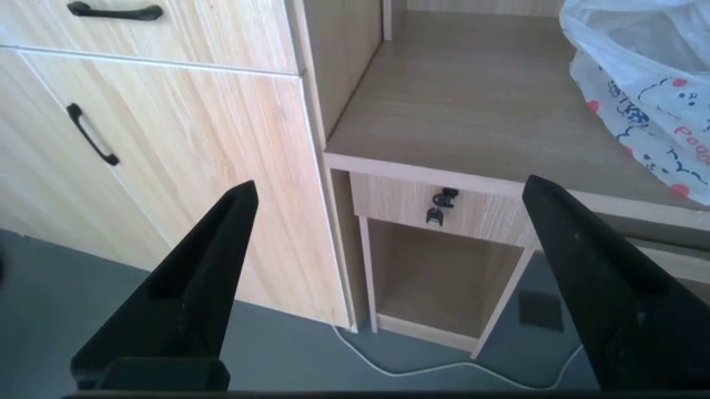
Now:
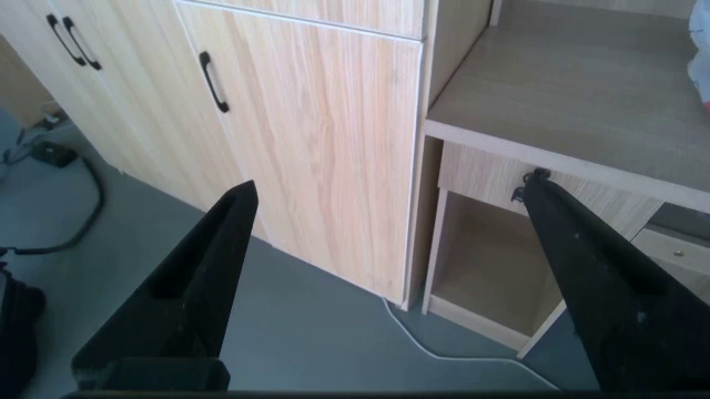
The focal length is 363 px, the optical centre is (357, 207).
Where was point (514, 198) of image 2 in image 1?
[428, 219]
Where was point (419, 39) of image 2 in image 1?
[297, 74]
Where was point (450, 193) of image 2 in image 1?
[369, 219]
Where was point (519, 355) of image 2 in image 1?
[472, 356]
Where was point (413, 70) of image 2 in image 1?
[299, 105]
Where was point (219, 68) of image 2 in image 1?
[94, 119]
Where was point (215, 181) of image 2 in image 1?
[127, 234]
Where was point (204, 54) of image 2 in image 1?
[73, 107]
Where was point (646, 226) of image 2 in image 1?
hidden
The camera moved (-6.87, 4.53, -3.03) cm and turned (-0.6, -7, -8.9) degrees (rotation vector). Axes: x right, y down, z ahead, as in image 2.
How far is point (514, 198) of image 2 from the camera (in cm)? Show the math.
Same point in image 1: (428, 219)
Lens distortion: small
With the camera's turn undone = (428, 219) rotated by (0.6, 7, 8.9) degrees = (473, 230)
Parallax in x = 473 − 514 = -41 px
Pixels from centre = 473 − 357 = 116 px
Depth = (focal length × move right − pixels from centre × move ahead) / parallax = (363 × (-6.87) − 116 × (-3.03)) / (-41) = (-2493.81 − (-351.48)) / (-41) = -2142.33 / (-41) = 52.3 cm
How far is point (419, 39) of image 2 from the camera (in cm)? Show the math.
Same point in image 1: (297, 74)
Lens distortion: small
With the camera's turn undone = (297, 74) rotated by (0.6, 7, 8.9) degrees = (363, 67)
Parallax in x = 363 − 419 = -56 px
Pixels from centre = 363 − 357 = 6 px
Depth = (focal length × move right − pixels from centre × move ahead) / parallax = (363 × (-6.87) − 6 × (-3.03)) / (-56) = (-2493.81 − (-18.18)) / (-56) = -2475.63 / (-56) = 44.2 cm
